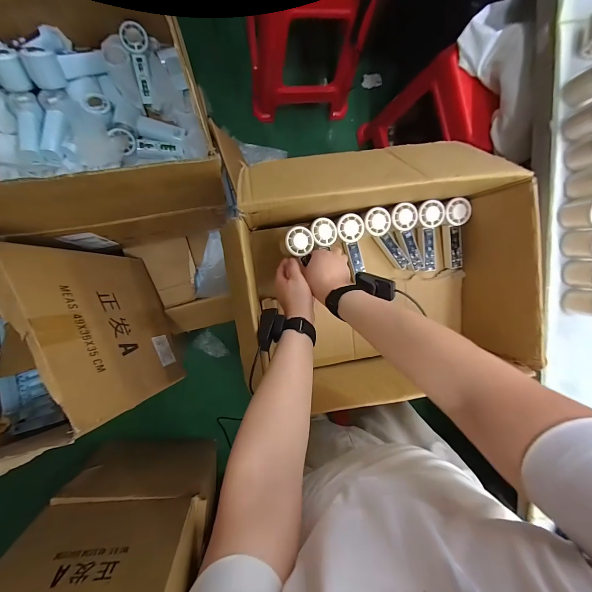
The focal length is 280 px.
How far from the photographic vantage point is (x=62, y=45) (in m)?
0.651

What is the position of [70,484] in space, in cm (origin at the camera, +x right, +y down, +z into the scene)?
(-85.1, 71.0, 106.1)

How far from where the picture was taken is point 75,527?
2.664 feet

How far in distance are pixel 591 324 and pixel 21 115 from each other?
1.370m

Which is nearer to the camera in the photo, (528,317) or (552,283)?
(528,317)

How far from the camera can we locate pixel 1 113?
0.584m

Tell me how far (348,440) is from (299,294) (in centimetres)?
30.5

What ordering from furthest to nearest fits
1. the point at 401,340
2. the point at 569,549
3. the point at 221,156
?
the point at 221,156 > the point at 401,340 > the point at 569,549

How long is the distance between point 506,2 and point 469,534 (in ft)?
3.580

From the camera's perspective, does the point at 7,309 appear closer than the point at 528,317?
Yes

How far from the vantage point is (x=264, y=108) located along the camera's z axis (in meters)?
1.170

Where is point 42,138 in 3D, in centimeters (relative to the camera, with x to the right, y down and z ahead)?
(-53.5, -33.2, 59.4)

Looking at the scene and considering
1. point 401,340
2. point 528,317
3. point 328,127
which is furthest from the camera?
point 328,127

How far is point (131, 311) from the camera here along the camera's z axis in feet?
2.264

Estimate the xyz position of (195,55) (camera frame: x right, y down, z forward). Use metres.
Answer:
(-0.436, -1.044, 1.218)

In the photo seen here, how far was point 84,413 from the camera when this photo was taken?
479 mm

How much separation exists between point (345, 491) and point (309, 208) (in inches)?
17.76

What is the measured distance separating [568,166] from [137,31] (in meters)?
0.984

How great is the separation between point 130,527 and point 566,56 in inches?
62.21

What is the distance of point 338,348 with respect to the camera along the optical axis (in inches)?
25.47

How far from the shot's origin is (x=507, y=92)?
0.695 metres

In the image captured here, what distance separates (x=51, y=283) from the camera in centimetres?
53.9

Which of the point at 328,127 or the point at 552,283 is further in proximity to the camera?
the point at 328,127
